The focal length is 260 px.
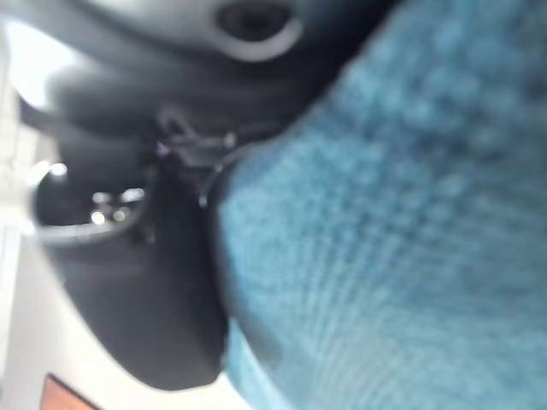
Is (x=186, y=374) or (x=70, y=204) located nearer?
(x=70, y=204)

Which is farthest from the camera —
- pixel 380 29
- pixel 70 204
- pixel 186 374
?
pixel 186 374

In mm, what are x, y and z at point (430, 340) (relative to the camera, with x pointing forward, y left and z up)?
(52, -31, -25)

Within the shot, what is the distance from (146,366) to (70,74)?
3.37 inches

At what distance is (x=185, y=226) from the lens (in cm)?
7.7

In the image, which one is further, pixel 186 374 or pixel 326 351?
pixel 186 374

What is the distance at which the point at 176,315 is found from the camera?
7.9 centimetres

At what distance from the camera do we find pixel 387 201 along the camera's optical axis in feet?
0.162

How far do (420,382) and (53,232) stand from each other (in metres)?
0.094

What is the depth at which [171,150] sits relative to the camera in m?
0.062

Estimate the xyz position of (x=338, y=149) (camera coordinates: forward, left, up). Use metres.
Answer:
(0.051, -0.013, 0.013)

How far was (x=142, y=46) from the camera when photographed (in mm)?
44

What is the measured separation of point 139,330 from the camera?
7.9 centimetres

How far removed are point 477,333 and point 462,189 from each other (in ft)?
0.086

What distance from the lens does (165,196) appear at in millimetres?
69

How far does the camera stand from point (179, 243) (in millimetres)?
75
